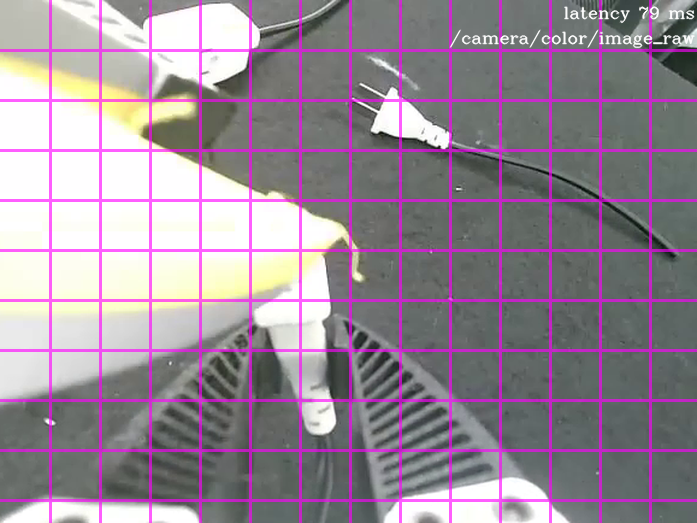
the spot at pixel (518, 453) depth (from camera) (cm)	20
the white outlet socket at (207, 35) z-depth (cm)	24
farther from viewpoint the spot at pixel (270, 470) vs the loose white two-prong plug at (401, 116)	loose white two-prong plug at (401, 116)
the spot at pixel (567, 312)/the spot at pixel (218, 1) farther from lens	spot at pixel (218, 1)
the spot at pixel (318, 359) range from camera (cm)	13
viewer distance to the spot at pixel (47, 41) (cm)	8
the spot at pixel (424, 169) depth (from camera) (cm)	27
